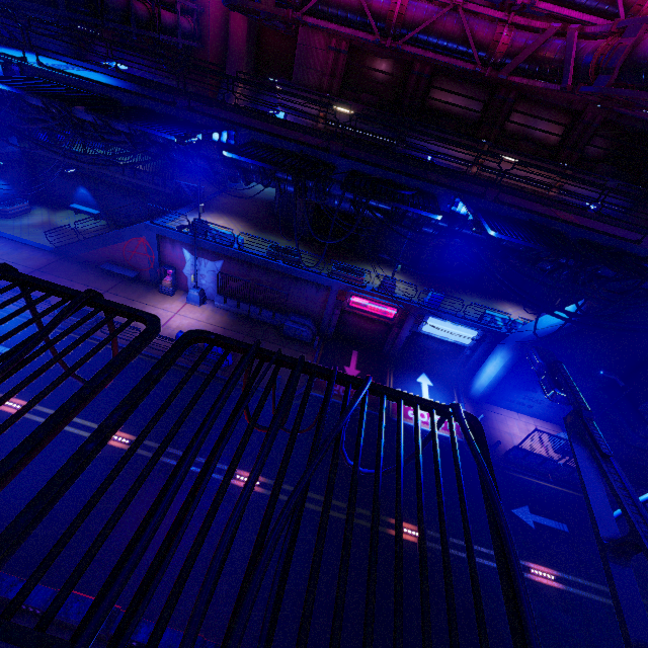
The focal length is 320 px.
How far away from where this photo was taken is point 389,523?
14.6 meters

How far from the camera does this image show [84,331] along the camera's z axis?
18.9 metres

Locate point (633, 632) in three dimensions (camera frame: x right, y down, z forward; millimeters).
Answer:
(1917, 1911, 2008)

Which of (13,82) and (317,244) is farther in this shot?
(317,244)

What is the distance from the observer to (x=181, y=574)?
1719 millimetres

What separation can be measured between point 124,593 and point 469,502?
15.0m

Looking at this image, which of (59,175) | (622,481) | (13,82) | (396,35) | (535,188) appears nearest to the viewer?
(622,481)

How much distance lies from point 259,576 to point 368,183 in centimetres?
1102

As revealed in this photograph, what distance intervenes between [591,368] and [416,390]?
9971 mm

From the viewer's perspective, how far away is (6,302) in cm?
289

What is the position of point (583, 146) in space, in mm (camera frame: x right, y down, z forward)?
(15443, -10566, 19266)

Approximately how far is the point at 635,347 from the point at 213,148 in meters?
23.2

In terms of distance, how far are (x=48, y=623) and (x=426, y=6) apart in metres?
21.9

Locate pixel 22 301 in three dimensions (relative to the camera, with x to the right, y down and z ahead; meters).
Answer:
(-17.52, -1.32, 18.84)

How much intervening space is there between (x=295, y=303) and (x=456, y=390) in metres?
12.7

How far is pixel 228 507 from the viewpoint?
13.6 meters

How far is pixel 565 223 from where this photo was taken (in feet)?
34.2

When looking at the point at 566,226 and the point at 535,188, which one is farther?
the point at 535,188

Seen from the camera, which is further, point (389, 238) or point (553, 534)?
point (389, 238)

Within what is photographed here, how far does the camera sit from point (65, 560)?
11188 millimetres

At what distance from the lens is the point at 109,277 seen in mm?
23125

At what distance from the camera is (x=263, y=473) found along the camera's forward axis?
15055 mm

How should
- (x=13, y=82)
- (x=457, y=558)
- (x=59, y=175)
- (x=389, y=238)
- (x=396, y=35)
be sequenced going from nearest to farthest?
(x=13, y=82) → (x=457, y=558) → (x=396, y=35) → (x=389, y=238) → (x=59, y=175)
